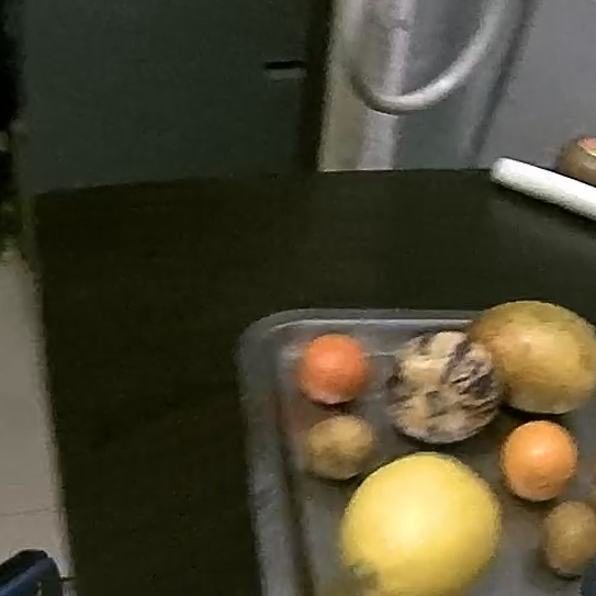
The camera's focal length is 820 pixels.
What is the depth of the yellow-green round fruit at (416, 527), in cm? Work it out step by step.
Real size ~ 5.8 cm
Opposite edges: (340, 526), (499, 530)
Apparent size = sqrt((499 - 340)**2 + (530 - 526)**2) = 159 px
Depth = focal length * real size / apparent size = 820 * 5.8 / 159 = 29.9 cm
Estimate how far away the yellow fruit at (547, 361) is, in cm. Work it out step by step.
Real size ~ 5.8 cm
Opposite edges: (516, 301), (572, 409)
Apparent size = sqrt((572 - 516)**2 + (409 - 301)**2) = 122 px
Depth = focal length * real size / apparent size = 820 * 5.8 / 122 = 39.0 cm
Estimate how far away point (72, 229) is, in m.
0.506
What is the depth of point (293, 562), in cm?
30.4
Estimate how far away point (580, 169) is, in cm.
60.8
